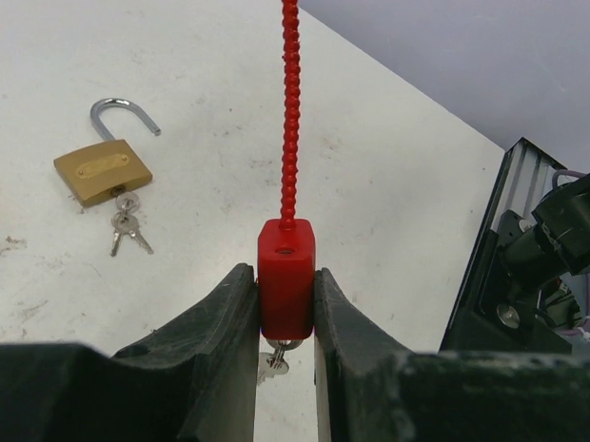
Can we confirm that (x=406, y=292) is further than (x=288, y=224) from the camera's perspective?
Yes

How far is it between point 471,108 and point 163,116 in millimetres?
525

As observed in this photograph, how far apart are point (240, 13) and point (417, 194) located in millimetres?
379

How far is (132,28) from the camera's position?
20.35 inches

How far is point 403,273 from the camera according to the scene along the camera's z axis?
17.50 inches

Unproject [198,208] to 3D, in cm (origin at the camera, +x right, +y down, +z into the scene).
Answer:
(-9.3, -1.2, 39.9)

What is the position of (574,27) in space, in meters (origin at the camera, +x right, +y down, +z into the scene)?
(0.395, -0.275, 0.575)

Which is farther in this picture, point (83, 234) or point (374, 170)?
point (374, 170)

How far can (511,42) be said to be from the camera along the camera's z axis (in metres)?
0.625

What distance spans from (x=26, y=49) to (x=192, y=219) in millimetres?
263

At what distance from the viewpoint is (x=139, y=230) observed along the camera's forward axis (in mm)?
363

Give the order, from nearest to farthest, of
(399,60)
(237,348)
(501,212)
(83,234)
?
1. (237,348)
2. (83,234)
3. (501,212)
4. (399,60)

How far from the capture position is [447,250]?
49.0cm

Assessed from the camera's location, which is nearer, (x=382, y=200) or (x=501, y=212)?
(x=382, y=200)

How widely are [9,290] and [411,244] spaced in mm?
386

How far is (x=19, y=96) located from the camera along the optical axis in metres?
0.399

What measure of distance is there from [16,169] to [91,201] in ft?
0.232

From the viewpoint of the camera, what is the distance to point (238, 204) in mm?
419

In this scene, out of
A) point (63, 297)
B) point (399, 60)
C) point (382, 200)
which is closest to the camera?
point (63, 297)

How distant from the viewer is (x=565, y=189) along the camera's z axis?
405 millimetres

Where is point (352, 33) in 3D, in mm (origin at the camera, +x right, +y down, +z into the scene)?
(103, -335, 738)

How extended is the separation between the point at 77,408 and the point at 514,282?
20.98 inches

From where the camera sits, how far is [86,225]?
349 millimetres
